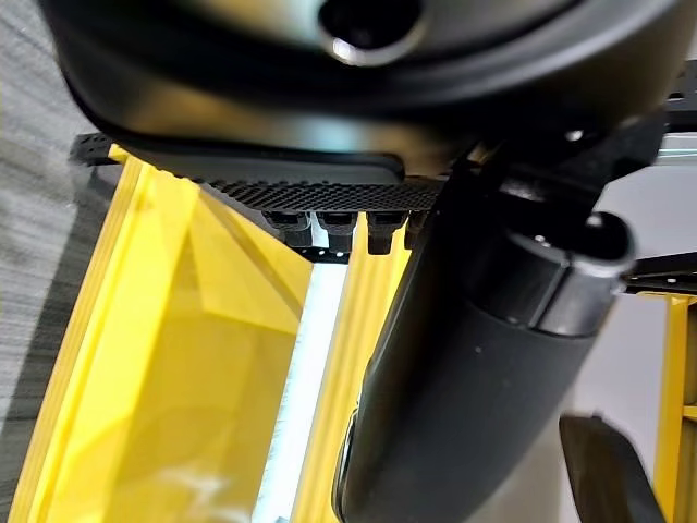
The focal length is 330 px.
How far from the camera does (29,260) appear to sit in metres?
0.501

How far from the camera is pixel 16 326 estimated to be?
1.577 feet

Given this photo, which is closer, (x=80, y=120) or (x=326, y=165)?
(x=326, y=165)

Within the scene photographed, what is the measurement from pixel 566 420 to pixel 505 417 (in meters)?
0.074

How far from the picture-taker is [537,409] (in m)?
0.060

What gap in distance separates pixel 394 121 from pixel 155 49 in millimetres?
33

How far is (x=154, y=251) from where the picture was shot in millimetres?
422

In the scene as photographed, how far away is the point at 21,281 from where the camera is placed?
490 mm

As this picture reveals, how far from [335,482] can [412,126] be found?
8.7cm

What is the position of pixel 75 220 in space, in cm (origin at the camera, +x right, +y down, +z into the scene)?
(-48.4, -9.1, 54.9)

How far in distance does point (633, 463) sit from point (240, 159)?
0.408ft

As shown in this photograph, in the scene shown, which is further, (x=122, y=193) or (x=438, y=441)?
(x=122, y=193)

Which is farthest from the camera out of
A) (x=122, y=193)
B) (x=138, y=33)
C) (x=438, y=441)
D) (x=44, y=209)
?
(x=44, y=209)

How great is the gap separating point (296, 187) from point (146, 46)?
41mm

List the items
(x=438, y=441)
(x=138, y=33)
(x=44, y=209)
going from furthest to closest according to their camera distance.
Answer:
(x=44, y=209) > (x=438, y=441) > (x=138, y=33)

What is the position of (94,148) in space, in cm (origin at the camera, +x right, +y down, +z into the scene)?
(-41.6, -19.5, 50.4)

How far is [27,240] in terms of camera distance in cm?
50.0

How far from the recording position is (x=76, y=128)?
0.549 meters

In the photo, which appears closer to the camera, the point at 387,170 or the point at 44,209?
the point at 387,170

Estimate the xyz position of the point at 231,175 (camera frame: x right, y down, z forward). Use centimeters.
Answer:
(-2.7, -2.0, 6.7)

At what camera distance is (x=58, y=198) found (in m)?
0.533

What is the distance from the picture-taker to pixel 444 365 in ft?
0.192

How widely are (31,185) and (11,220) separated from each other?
61 mm
